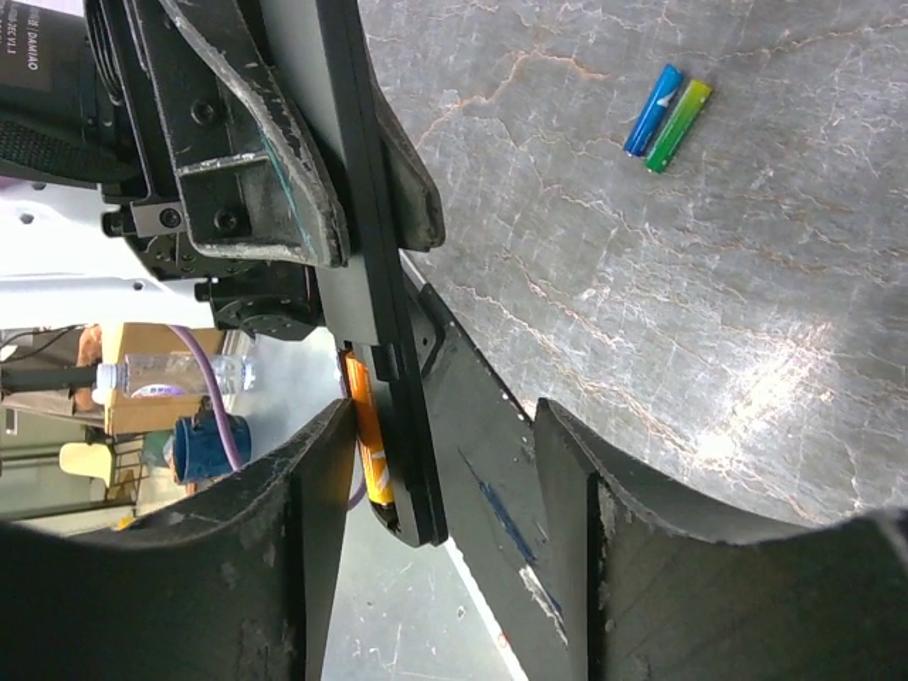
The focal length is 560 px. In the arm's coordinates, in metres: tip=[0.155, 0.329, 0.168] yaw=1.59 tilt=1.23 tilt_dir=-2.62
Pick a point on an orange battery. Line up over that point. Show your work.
Orange battery: at (376, 471)
Going straight down, the gripper lands at: (443, 409)
Error right in the picture ~ -0.008 m
Error up in the picture ~ -0.016 m
Picture right, in the arm's axes = (cos(yaw), sin(yaw)) = (cos(1.59), sin(1.59)) = (-0.019, 1.000)
Picture up, in the arm's axes = (-sin(yaw), cos(yaw)) = (-1.000, -0.019)
Move = error right * picture right + error up * picture up = -0.008 * (-0.019, 1.000) + (-0.016) * (-1.000, -0.019) = (0.016, -0.008) m
Goal = tip + move = (0.155, 0.329) + (0.016, -0.008) = (0.171, 0.321) m
Distance to move = sqrt(0.016**2 + (-0.008)**2) = 0.018 m
Already lined up (within 0.02 m)? 0.018 < 0.02, so yes
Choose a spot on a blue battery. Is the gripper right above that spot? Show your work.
Blue battery: at (670, 81)
Going straight down, the gripper lands at: (443, 409)
Error right in the picture ~ -0.013 m (measured parallel to the ground, though from here the point appears right of the landing spot)
Error up in the picture ~ 0.150 m
Picture right, in the arm's axes = (cos(yaw), sin(yaw)) = (cos(1.59), sin(1.59)) = (-0.019, 1.000)
Picture up, in the arm's axes = (-sin(yaw), cos(yaw)) = (-1.000, -0.019)
Move = error right * picture right + error up * picture up = -0.013 * (-0.019, 1.000) + 0.150 * (-1.000, -0.019) = (-0.150, -0.016) m
Goal = tip + move = (0.155, 0.329) + (-0.150, -0.016) = (0.005, 0.313) m
Distance to move = sqrt((-0.150)**2 + (-0.016)**2) = 0.151 m
Lined up (within 0.02 m)? 0.151 >= 0.02, so no
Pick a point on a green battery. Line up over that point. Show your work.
Green battery: at (695, 95)
Going straight down, the gripper lands at: (443, 409)
Error right in the picture ~ -0.001 m
Error up in the picture ~ 0.138 m
Picture right, in the arm's axes = (cos(yaw), sin(yaw)) = (cos(1.59), sin(1.59)) = (-0.019, 1.000)
Picture up, in the arm's axes = (-sin(yaw), cos(yaw)) = (-1.000, -0.019)
Move = error right * picture right + error up * picture up = -0.001 * (-0.019, 1.000) + 0.138 * (-1.000, -0.019) = (-0.138, -0.004) m
Goal = tip + move = (0.155, 0.329) + (-0.138, -0.004) = (0.017, 0.325) m
Distance to move = sqrt((-0.138)**2 + (-0.004)**2) = 0.138 m
Already lined up (within 0.02 m)? 0.138 >= 0.02, so no
